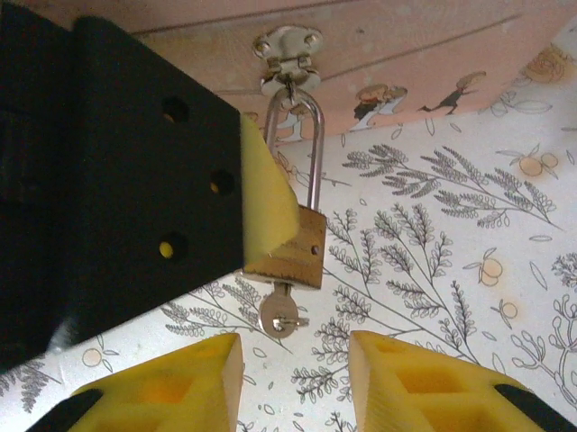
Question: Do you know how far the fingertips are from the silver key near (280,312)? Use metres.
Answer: Roughly 0.018 metres.

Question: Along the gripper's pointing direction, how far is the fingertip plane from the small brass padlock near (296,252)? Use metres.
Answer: Roughly 0.027 metres.

